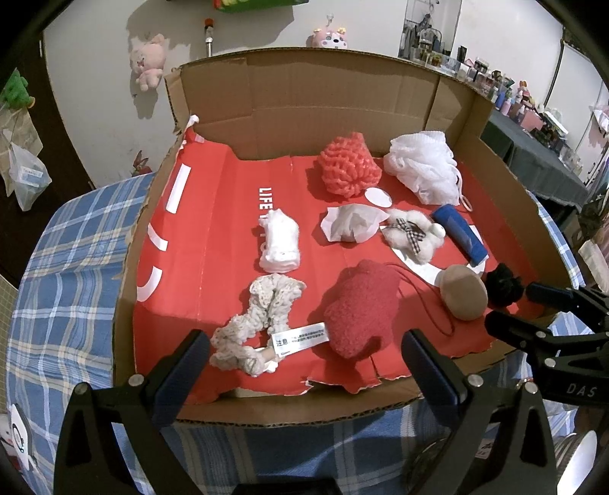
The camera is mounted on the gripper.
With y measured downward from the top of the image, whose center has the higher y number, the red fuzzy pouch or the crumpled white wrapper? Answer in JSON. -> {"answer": "the red fuzzy pouch"}
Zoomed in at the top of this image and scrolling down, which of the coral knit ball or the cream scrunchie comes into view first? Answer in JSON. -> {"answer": "the coral knit ball"}
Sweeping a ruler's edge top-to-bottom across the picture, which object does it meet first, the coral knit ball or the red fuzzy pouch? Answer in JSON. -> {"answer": "the coral knit ball"}
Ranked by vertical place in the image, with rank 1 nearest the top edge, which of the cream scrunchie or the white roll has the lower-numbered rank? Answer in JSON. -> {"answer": "the white roll"}
